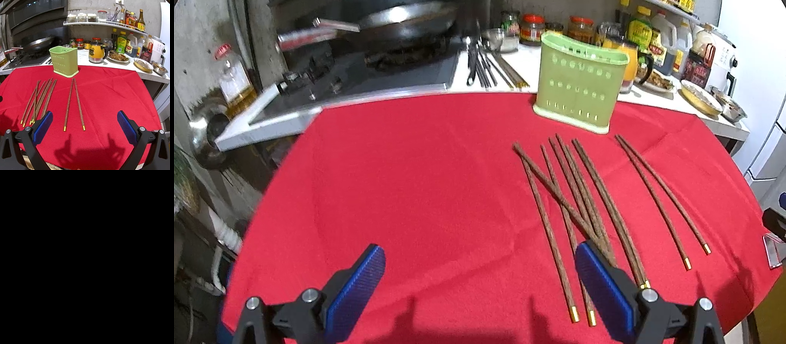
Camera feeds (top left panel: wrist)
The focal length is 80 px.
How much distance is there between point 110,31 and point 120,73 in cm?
54.1

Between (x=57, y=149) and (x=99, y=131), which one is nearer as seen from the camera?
(x=57, y=149)

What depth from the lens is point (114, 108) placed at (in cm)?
26.5

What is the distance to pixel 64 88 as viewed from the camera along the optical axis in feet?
1.120

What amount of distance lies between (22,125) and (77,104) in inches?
8.96

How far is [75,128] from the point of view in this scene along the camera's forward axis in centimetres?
21.4

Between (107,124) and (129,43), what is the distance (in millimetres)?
787

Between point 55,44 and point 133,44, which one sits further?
point 55,44

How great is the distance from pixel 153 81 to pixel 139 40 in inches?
18.49

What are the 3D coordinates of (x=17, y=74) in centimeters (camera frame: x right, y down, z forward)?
(-52.1, -8.9, 45.2)

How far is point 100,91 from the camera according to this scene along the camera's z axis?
330 millimetres

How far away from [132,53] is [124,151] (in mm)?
815

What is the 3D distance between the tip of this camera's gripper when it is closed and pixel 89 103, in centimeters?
15.9

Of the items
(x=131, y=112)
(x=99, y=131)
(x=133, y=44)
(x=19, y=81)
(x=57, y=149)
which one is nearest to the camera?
(x=57, y=149)

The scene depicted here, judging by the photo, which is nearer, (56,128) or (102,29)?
(56,128)

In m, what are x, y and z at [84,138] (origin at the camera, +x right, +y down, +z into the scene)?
(-0.002, 0.150, 0.189)

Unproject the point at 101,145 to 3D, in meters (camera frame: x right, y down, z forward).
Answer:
(0.047, 0.166, 0.172)

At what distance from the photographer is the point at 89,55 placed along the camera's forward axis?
51.5 cm

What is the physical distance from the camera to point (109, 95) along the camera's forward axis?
0.310m

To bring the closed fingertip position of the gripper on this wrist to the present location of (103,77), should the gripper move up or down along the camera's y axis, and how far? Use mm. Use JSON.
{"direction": "up", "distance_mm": 80}

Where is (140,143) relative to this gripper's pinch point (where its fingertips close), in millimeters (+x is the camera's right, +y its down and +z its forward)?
(48, 6, -85)

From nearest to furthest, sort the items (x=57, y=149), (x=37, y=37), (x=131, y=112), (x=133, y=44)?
(x=57, y=149) < (x=131, y=112) < (x=133, y=44) < (x=37, y=37)

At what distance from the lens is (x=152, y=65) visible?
488 millimetres

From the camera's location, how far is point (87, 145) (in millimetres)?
174

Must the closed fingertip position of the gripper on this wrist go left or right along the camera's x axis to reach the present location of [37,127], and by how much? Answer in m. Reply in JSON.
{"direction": "left", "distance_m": 0.051}

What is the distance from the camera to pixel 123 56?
0.585 meters
